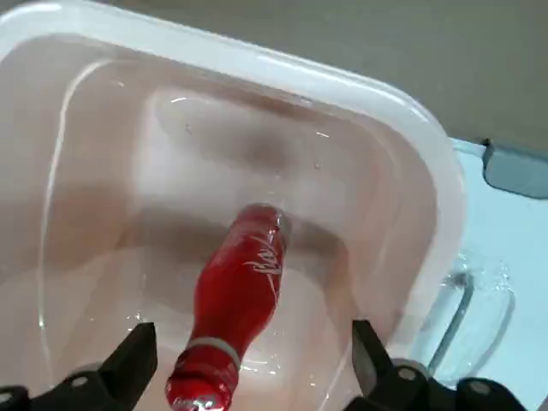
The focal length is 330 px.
Between the pink basket @ (257, 56) and the Coca-Cola bottle @ (237, 282), the greater distance from the camera belongs to the Coca-Cola bottle.
Relative to the camera, point (319, 250) sits at a depth of 301 millimetres.
The 3D distance between the Coca-Cola bottle @ (237, 282) and point (513, 297) comes to 253 millimetres.
The z-distance from the camera to point (513, 297) is 288 millimetres.
